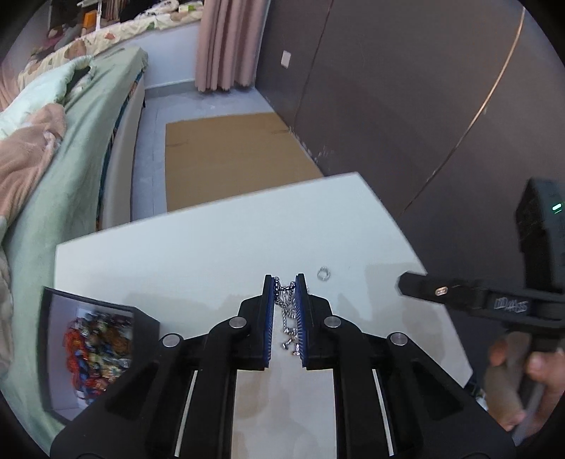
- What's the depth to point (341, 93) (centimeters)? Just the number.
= 73.5
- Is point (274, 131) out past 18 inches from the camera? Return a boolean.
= True
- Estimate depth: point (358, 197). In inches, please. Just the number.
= 11.5
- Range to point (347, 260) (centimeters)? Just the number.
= 23.6
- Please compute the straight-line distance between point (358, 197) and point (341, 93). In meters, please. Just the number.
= 0.676
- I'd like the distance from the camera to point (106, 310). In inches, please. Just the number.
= 4.6
